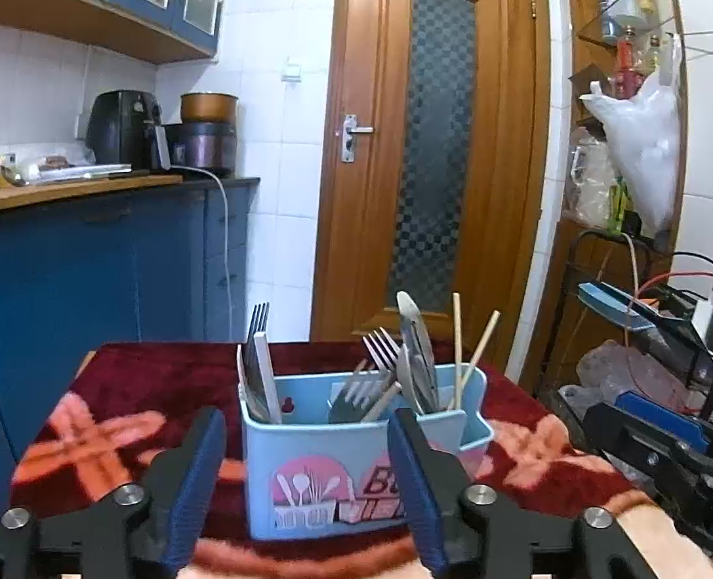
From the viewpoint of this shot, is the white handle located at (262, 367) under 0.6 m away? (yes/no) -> yes
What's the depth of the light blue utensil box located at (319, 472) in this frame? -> 0.235 m
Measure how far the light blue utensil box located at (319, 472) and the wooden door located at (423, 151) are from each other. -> 1.374 m
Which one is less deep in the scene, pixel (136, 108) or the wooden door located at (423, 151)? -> pixel (136, 108)
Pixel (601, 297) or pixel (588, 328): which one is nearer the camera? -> pixel (601, 297)
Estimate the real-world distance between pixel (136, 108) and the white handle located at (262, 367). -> 1.131 m
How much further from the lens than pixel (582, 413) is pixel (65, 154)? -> 0.459 m
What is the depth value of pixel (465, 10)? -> 1.258 m
